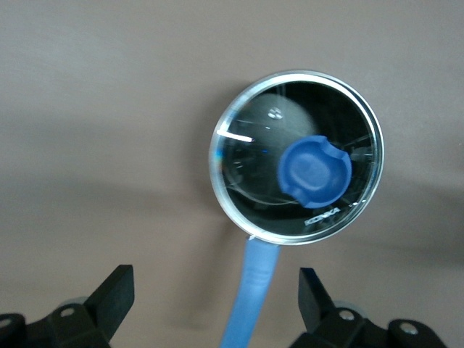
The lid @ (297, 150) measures eighteen centimetres across.
